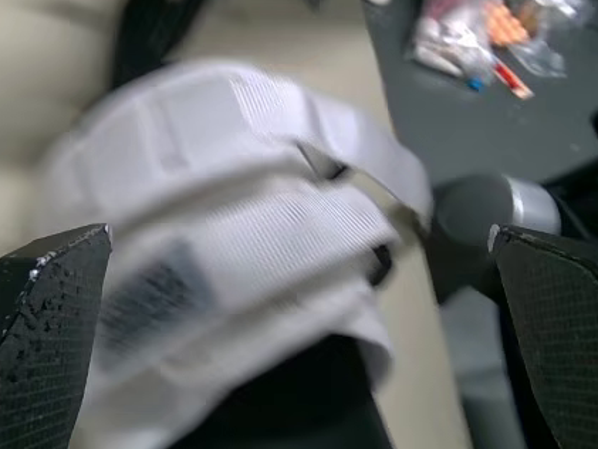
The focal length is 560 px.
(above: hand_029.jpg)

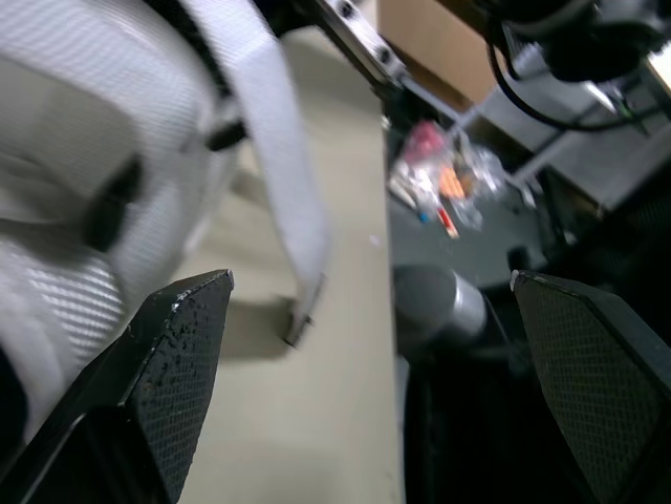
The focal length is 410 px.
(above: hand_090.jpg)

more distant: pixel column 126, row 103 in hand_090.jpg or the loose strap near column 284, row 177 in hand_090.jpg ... loose strap near column 284, row 177 in hand_090.jpg
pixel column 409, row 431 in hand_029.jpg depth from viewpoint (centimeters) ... 20.3
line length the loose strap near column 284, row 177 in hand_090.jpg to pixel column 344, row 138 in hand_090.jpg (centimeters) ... 14.6
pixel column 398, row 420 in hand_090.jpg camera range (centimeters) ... 14.9
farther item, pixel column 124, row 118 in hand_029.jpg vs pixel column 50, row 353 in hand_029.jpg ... pixel column 124, row 118 in hand_029.jpg
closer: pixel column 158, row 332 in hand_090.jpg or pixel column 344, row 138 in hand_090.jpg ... pixel column 158, row 332 in hand_090.jpg
